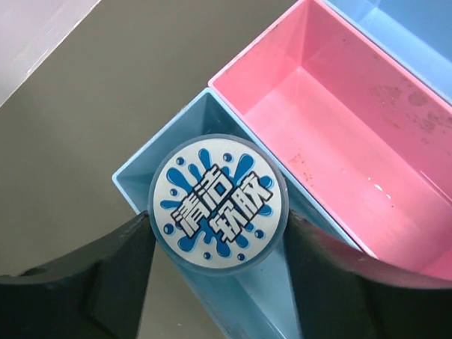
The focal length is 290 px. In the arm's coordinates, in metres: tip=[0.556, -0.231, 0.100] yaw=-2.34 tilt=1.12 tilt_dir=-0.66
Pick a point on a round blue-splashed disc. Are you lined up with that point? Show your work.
Round blue-splashed disc: pixel (218, 200)
Going straight down, the gripper lands at: (218, 217)
Offset right in the image: about 0.004 m
Offset up in the image: about 0.006 m
Image right, in the arm's axes = (cos(yaw), sin(yaw)) = (cos(-2.34), sin(-2.34)) = (-0.696, -0.718)
Image up, in the arm's axes = (-sin(yaw), cos(yaw)) = (0.718, -0.696)
Move = offset right * image right + offset up * image up = 0.004 * (-0.696, -0.718) + 0.006 * (0.718, -0.696) = (0.002, -0.007) m
Goal = tip + move = (0.556, -0.231) + (0.002, -0.007) = (0.558, -0.238) m
Length of the move = sqrt(0.002^2 + (-0.007)^2) = 0.007 m
Lined up (within 0.02 m)? 0.007 < 0.02, so yes
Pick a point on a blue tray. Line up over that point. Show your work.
Blue tray: pixel (260, 307)
Going straight down, the gripper lands at: (218, 217)
Offset right in the image: about 0.014 m
Offset up in the image: about -0.052 m
Image right, in the arm's axes = (cos(yaw), sin(yaw)) = (cos(-2.34), sin(-2.34)) = (-0.696, -0.718)
Image up, in the arm's axes = (-sin(yaw), cos(yaw)) = (0.718, -0.696)
Move = offset right * image right + offset up * image up = 0.014 * (-0.696, -0.718) + (-0.052) * (0.718, -0.696) = (-0.047, 0.026) m
Goal = tip + move = (0.556, -0.231) + (-0.047, 0.026) = (0.509, -0.205) m
Length of the move = sqrt((-0.047)^2 + 0.026^2) = 0.054 m
Lined up to begin with (within 0.02 m)? 0.054 >= 0.02, so no
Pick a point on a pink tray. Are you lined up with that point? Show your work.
Pink tray: pixel (332, 113)
Going straight down, the gripper lands at: (218, 217)
Offset right in the image: about 0.068 m
Offset up in the image: about 0.075 m
Image right, in the arm's axes = (cos(yaw), sin(yaw)) = (cos(-2.34), sin(-2.34)) = (-0.696, -0.718)
Image up, in the arm's axes = (-sin(yaw), cos(yaw)) = (0.718, -0.696)
Move = offset right * image right + offset up * image up = 0.068 * (-0.696, -0.718) + 0.075 * (0.718, -0.696) = (0.007, -0.101) m
Goal = tip + move = (0.556, -0.231) + (0.007, -0.101) = (0.563, -0.332) m
Length of the move = sqrt(0.007^2 + (-0.101)^2) = 0.101 m
Lined up (within 0.02 m)? 0.101 >= 0.02, so no
